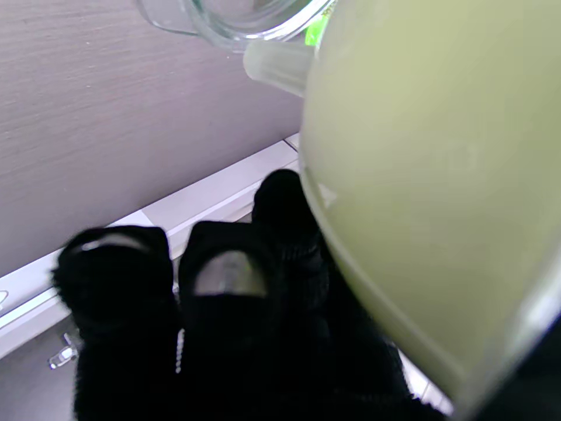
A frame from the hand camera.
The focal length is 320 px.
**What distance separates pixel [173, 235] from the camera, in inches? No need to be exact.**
19

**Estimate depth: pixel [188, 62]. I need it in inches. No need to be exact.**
13

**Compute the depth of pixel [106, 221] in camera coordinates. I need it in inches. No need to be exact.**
18

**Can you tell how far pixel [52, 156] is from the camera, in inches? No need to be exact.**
12

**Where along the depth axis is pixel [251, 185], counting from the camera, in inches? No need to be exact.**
23

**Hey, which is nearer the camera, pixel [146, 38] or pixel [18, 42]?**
pixel [18, 42]

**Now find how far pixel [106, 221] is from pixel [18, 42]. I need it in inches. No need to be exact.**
12

